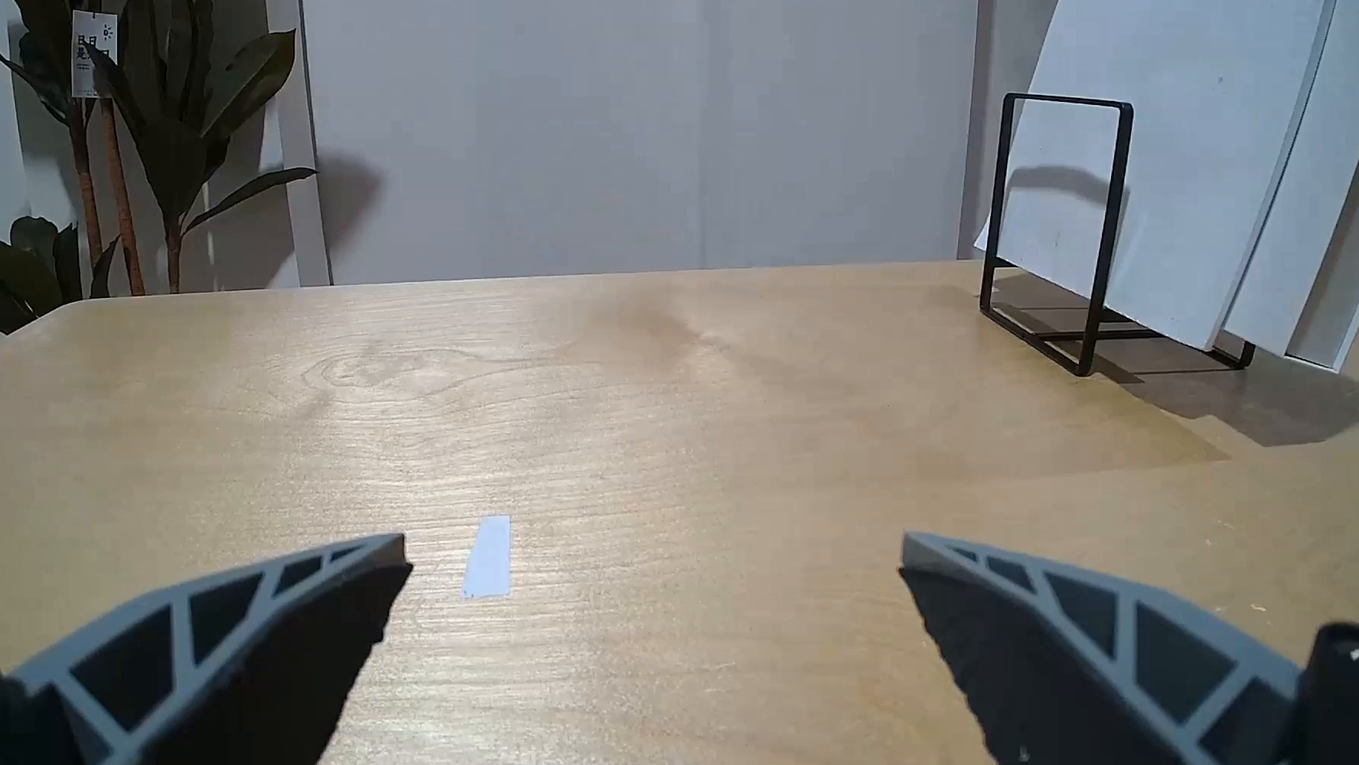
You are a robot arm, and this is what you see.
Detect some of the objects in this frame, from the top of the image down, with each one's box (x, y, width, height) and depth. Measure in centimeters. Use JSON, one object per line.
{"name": "black metal rack", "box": [979, 93, 276, 284], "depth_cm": 41.2}
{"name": "light blue tape piece", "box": [462, 515, 49, 84], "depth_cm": 23.3}

